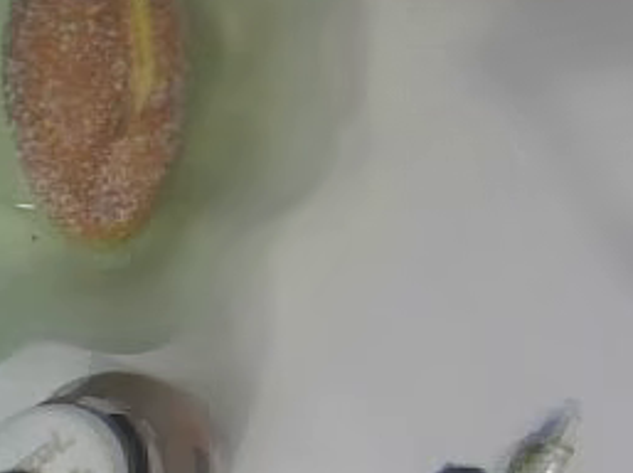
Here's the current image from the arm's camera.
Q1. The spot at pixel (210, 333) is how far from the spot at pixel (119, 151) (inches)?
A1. About 3.1 inches

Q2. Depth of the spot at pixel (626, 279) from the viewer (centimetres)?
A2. About 43.2 centimetres

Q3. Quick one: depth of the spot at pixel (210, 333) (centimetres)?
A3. About 42.7 centimetres

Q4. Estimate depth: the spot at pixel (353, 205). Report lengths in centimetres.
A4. About 43.6 centimetres

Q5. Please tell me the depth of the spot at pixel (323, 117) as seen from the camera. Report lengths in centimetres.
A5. About 38.9 centimetres

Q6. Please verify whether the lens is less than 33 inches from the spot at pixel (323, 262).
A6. Yes

